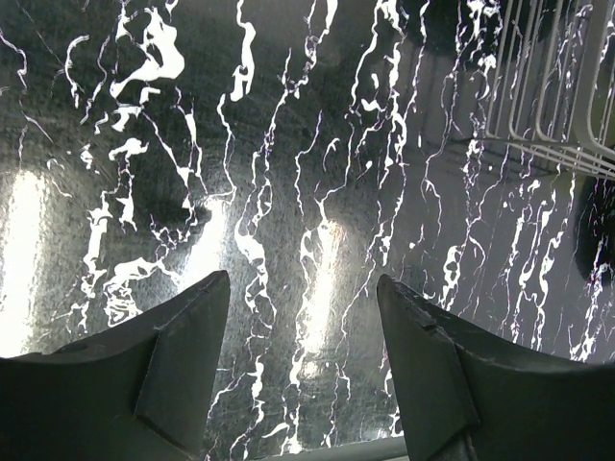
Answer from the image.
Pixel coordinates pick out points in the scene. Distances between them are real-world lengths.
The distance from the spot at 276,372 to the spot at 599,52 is 32.4 cm.
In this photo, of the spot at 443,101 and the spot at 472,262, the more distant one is the spot at 472,262.
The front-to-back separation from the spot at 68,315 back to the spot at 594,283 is 29.6 cm.
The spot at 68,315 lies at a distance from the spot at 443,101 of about 34.2 cm.
